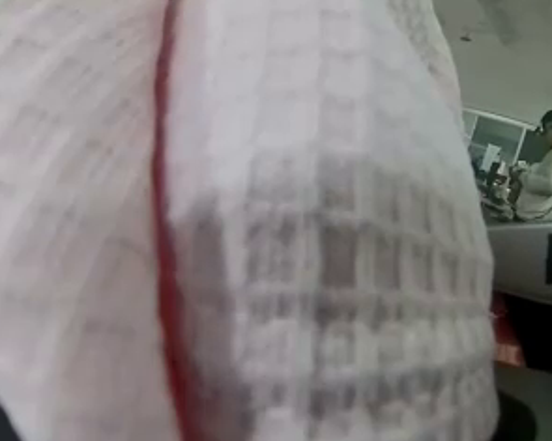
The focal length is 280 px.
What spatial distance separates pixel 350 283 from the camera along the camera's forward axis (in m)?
0.07

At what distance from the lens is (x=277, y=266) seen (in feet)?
0.23

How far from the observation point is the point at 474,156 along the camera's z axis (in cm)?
574.4

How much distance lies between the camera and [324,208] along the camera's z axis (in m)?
0.07

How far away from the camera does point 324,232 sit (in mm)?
70

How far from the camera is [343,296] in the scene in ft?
0.23

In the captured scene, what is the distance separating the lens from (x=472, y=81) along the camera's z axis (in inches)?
197.92

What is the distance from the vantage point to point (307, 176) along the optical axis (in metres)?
0.07

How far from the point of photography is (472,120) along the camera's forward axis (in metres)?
5.61
